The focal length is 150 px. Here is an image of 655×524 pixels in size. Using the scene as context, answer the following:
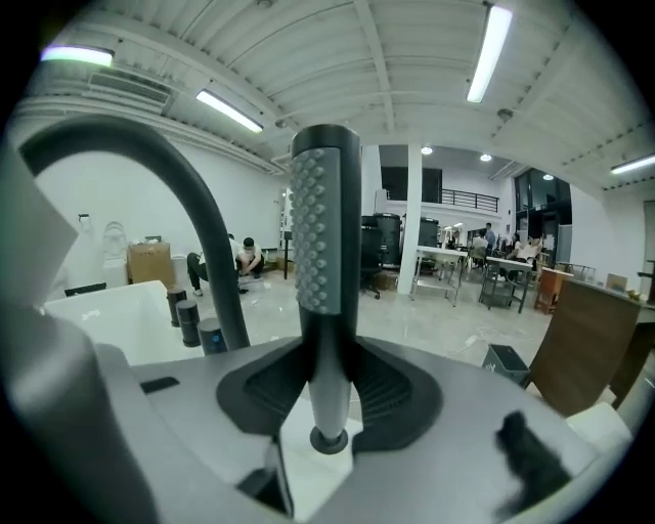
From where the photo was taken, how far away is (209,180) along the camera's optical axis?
2674 millimetres

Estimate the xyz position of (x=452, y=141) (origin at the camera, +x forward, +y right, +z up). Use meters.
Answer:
(1.886, 2.145, 2.127)

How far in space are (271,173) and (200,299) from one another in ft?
13.073

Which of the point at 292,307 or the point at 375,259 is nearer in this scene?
the point at 292,307

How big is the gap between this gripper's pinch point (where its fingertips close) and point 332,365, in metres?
0.032

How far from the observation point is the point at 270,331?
1.282 m

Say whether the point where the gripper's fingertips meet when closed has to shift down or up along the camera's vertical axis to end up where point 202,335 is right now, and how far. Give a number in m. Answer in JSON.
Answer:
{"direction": "down", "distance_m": 0.057}

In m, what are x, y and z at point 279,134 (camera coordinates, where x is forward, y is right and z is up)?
(2.676, -1.089, 2.733)

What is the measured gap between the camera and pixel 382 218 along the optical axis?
9.029ft

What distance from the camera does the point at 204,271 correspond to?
1.437 metres

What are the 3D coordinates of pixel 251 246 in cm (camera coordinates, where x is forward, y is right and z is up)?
(247.5, -136.0, 27.8)

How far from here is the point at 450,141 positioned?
74.85 inches

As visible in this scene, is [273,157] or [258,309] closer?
[258,309]

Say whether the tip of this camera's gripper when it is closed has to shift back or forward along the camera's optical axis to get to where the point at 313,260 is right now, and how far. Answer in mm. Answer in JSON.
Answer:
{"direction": "back", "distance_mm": 36}

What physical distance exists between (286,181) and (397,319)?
5.203m

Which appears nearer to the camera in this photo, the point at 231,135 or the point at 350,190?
the point at 350,190

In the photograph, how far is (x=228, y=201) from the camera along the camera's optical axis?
10.557 feet

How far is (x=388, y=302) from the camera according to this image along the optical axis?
2.120m

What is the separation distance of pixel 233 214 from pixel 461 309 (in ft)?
16.373

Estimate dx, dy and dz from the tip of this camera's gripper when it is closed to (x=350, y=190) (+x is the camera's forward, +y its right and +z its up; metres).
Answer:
(-0.037, 0.016, 0.087)

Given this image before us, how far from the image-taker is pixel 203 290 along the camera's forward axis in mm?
1911

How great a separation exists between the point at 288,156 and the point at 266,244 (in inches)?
101.90

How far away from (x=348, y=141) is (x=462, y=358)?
161.9 cm

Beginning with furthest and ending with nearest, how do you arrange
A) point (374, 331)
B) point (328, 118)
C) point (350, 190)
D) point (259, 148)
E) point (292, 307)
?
point (259, 148) > point (328, 118) > point (292, 307) > point (374, 331) > point (350, 190)

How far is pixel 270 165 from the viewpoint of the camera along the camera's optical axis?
11.823ft

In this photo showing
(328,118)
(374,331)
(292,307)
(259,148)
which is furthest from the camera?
(259,148)

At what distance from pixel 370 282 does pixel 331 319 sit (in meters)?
2.651
